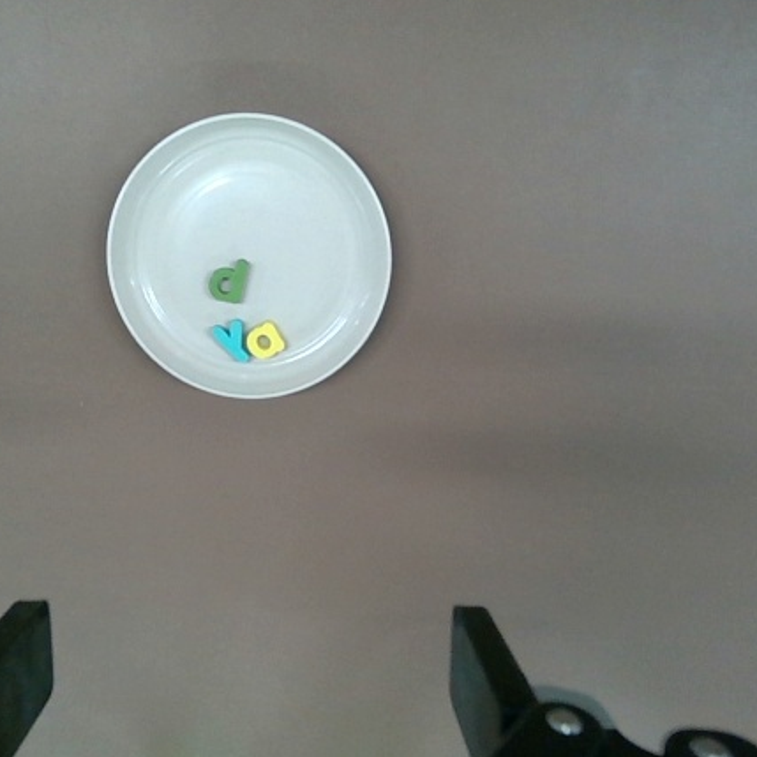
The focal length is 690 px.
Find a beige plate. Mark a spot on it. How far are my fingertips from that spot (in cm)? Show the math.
Where the fingertips would meet: pixel (257, 620), depth ≈ 16.4 cm
Beige plate: pixel (175, 210), depth ≈ 48.3 cm
Forward = object depth - fingertip depth = 48.3 - 16.4 = 31.9 cm
Right of the fingertips ≈ -7.9 cm
Down from the fingertips ≈ -17.4 cm
Total distance = √(forward² + right² + down²) = √(31.9² + (-7.9)² + (-17.4)²) = 37.2 cm
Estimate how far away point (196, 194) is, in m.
0.480
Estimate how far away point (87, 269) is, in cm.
50.3
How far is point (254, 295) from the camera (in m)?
0.502
